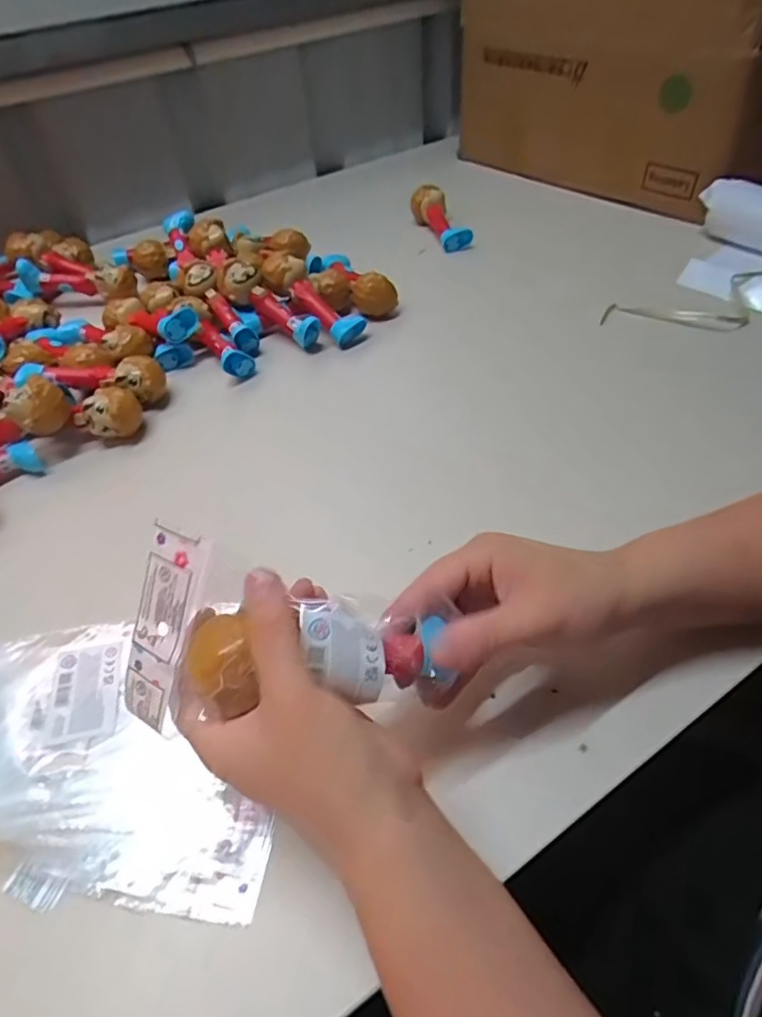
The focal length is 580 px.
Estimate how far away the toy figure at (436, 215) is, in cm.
74.9
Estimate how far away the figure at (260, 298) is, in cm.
59.9
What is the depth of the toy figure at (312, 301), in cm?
60.5
